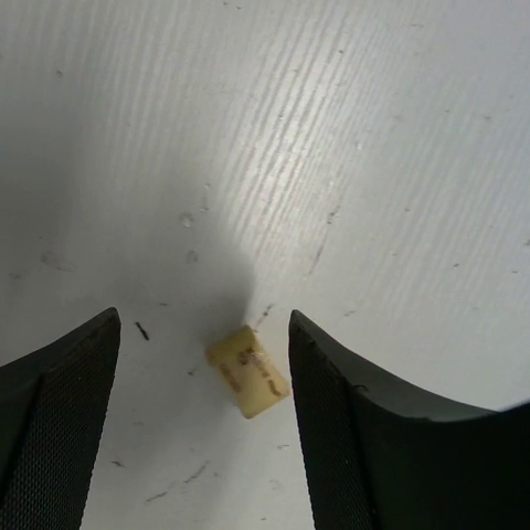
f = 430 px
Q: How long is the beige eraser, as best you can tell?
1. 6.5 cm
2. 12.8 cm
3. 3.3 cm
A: 3. 3.3 cm
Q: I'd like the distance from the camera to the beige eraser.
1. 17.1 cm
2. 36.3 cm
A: 1. 17.1 cm
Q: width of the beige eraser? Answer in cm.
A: 2.0 cm
